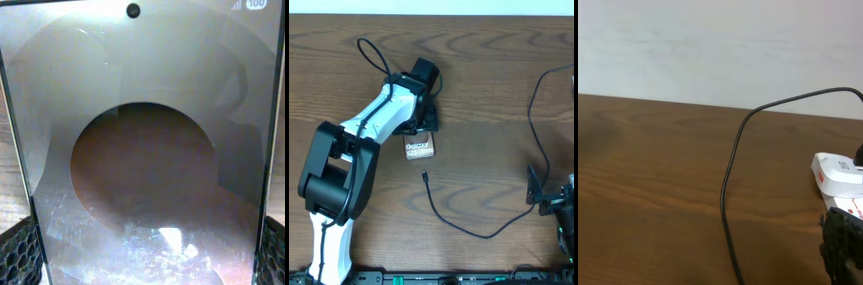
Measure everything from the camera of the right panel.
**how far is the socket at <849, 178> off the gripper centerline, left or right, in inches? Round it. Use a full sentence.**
The lateral shift required before the jaws line up with the socket at <849, 178> is 8 inches to the right.

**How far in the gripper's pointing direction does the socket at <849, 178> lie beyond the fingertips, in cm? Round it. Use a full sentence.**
The gripper's remaining advance to be level with the socket at <849, 178> is 19 centimetres.

